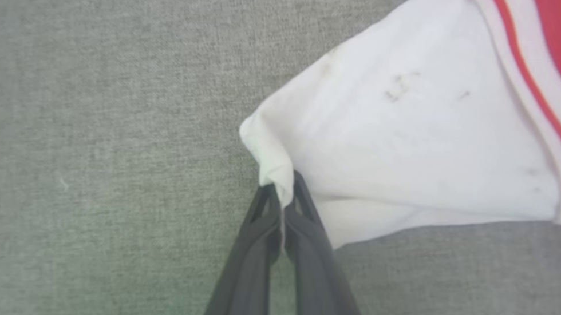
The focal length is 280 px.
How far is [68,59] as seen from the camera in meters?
0.116

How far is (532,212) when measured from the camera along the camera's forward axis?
3.75 inches

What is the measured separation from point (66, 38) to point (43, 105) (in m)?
0.030

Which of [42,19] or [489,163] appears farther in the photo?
[42,19]

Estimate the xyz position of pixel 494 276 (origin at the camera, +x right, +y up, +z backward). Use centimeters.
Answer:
(8.0, -4.4, -9.8)

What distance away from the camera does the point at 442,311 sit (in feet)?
0.323

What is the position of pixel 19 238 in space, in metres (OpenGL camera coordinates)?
(-0.104, -0.032, -0.111)

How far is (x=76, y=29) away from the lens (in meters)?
0.117

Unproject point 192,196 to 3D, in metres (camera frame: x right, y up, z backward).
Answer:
(-0.033, -0.015, -0.106)

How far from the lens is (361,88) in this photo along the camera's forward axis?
4.04 inches

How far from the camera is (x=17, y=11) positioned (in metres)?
0.122

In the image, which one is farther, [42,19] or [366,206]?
[42,19]

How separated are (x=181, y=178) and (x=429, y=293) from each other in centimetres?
10.2

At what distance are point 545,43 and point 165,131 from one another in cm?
14.8

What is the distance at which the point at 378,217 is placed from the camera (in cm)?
9.8

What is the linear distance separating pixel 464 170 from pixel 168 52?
12.1 centimetres

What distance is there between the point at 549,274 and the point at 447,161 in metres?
0.060

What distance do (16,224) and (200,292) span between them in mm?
80

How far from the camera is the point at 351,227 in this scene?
0.323 feet

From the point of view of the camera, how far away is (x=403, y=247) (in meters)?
0.101
